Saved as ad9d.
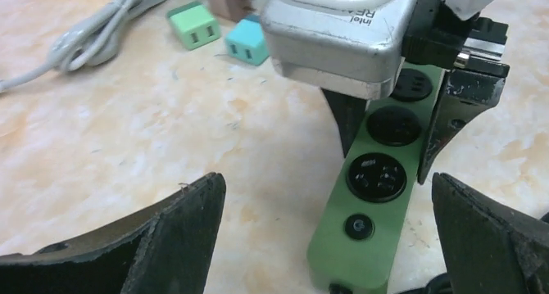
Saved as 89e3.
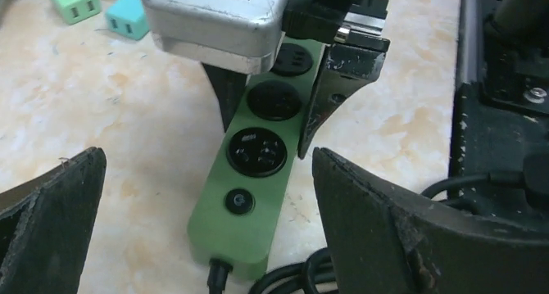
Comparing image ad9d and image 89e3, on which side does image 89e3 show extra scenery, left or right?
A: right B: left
A
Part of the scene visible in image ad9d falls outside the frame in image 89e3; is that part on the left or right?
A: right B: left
B
